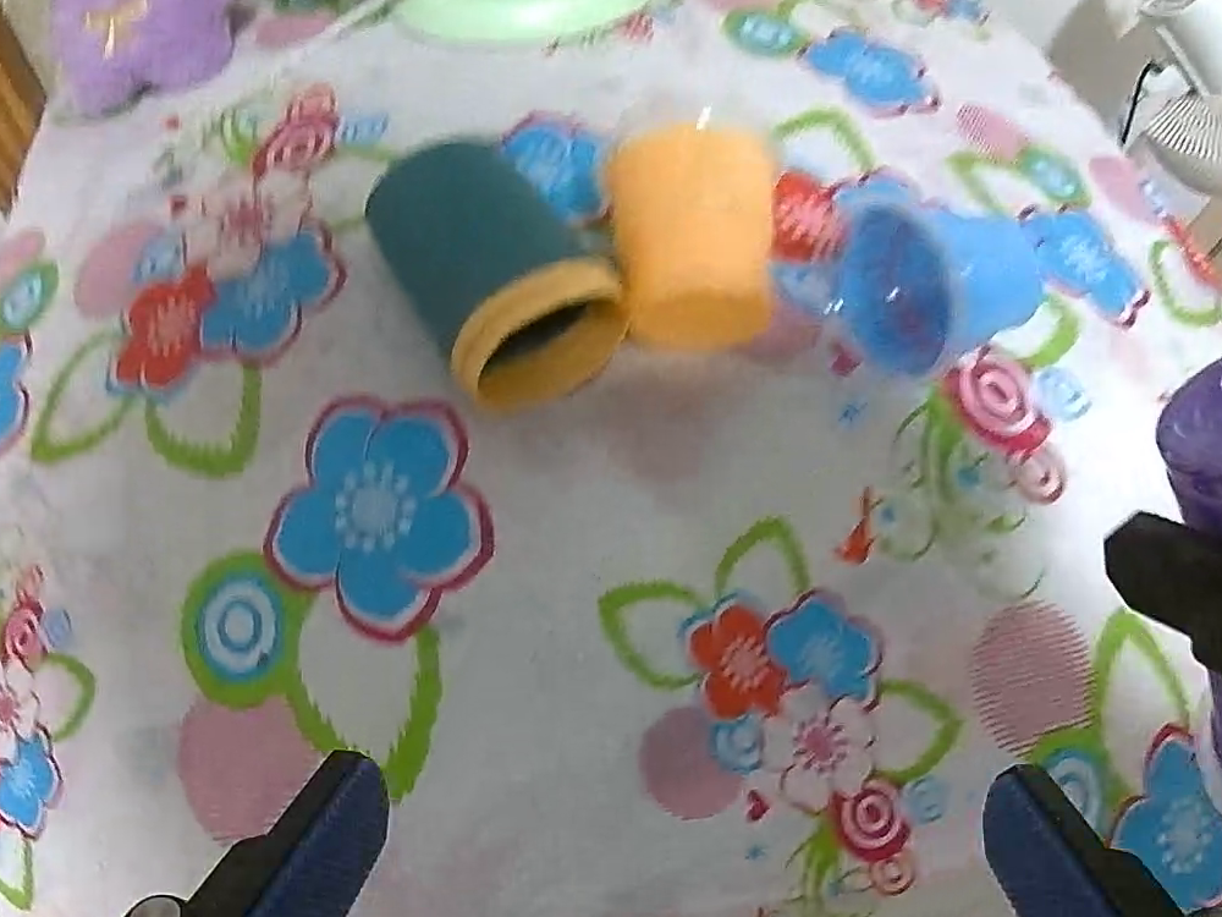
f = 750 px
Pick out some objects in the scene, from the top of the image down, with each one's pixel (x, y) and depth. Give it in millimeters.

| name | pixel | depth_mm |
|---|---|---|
| orange cup | [692, 193] | 250 |
| blue cup | [917, 292] | 302 |

